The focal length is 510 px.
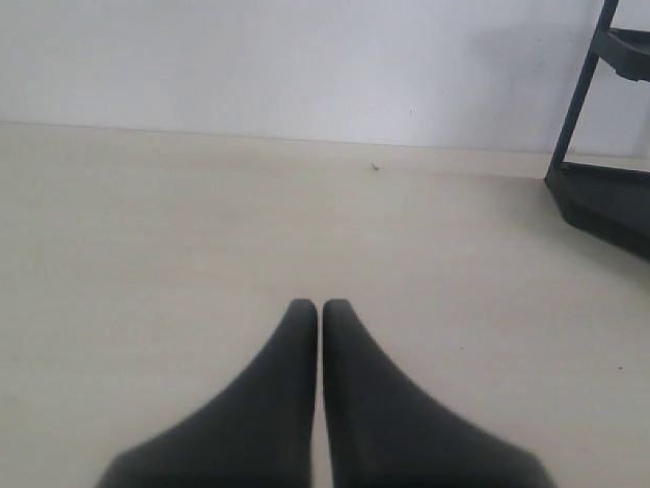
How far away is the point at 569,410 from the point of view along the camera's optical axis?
1.128ft

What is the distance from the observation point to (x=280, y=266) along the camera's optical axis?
1.484 ft

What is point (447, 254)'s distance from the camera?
482 mm

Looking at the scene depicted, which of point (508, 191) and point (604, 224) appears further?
point (508, 191)

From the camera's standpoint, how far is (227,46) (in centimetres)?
61.6

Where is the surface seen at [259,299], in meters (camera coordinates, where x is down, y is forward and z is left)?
(0.045, 0.416, 0.053)

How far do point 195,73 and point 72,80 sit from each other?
0.521 feet

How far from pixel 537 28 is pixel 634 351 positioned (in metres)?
0.392

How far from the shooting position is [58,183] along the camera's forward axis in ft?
1.813

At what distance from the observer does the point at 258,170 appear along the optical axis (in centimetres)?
60.5

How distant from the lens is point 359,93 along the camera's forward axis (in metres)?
0.651

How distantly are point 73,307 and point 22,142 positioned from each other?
342mm

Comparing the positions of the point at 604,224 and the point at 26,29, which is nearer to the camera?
the point at 604,224

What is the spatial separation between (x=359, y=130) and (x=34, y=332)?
0.453 metres

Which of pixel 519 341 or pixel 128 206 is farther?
pixel 128 206

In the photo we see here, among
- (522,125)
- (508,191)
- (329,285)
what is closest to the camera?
(329,285)

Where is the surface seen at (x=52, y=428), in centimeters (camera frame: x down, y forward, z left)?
(11.0, 31.4, 16.3)

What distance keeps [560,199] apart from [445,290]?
215mm

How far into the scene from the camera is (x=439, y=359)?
374 millimetres

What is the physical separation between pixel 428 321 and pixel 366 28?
1.228ft

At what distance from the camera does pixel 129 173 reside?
22.86 inches

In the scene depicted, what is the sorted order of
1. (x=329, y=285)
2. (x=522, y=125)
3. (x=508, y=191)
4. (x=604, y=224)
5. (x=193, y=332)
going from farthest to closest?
(x=522, y=125)
(x=508, y=191)
(x=604, y=224)
(x=329, y=285)
(x=193, y=332)

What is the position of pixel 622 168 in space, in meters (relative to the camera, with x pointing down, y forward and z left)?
(-0.092, 0.627, -0.363)
